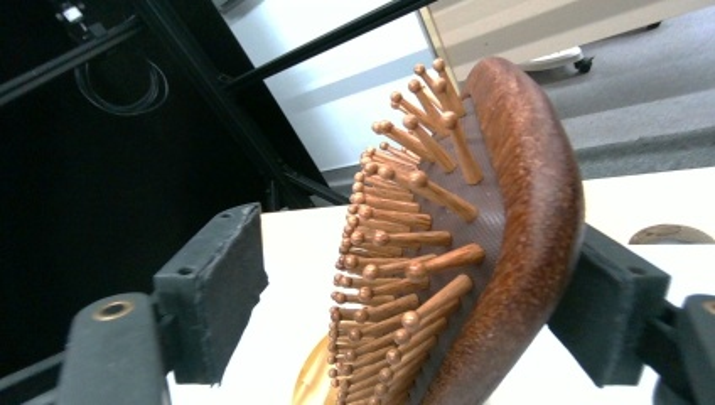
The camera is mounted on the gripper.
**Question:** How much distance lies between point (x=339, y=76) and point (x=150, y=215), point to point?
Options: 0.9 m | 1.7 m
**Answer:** 0.9 m

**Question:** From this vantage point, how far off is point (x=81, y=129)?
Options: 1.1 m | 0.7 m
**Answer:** 1.1 m

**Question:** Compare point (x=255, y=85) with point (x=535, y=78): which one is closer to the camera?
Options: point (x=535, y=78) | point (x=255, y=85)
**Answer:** point (x=255, y=85)

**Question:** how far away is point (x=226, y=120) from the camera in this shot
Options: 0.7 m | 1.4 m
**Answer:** 1.4 m

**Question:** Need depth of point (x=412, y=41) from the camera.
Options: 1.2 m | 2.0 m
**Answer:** 1.2 m

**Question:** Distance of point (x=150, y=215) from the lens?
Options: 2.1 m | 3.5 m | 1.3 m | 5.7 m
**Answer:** 1.3 m

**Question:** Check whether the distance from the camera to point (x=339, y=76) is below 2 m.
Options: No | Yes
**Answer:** Yes

